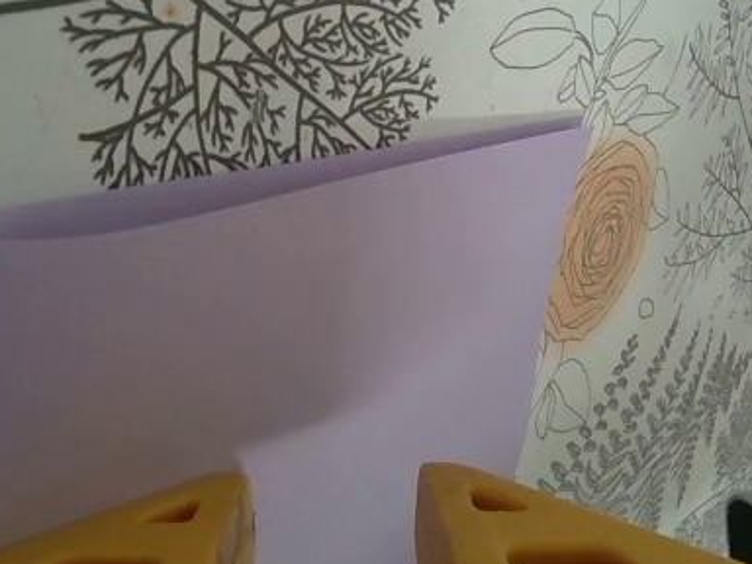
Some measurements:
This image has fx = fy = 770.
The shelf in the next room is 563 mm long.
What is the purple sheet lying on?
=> A white surface with a plant print
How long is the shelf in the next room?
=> 563 mm
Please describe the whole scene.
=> A plain purple sheet, with another purple layer showing along its top edge, lies on a white surface printed with branches, leaves and an orange flower. Two yellow gripper fingers reach in from the bottom of the view, and a soft shadow falls across the sheet.
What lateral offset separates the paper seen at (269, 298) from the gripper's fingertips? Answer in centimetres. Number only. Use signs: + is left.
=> 0.7
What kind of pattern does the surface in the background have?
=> Line-drawn plants and flowers on white
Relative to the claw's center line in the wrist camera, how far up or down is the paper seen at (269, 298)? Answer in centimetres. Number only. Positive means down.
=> -2.7
